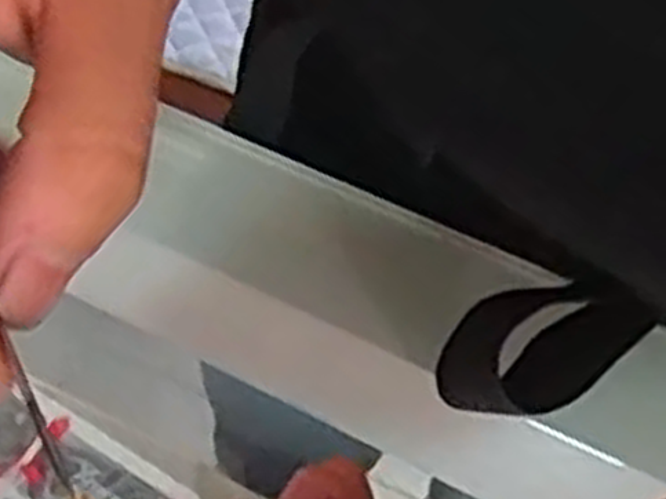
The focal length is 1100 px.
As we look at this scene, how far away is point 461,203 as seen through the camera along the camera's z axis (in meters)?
0.353

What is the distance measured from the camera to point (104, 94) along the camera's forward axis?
153mm

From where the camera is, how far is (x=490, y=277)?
1.149ft

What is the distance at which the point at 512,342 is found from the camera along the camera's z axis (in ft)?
1.053

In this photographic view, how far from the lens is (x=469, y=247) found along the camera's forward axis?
13.92 inches

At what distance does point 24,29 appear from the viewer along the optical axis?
0.517 feet

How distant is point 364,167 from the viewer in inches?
14.08

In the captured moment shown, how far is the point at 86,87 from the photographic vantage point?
151 millimetres
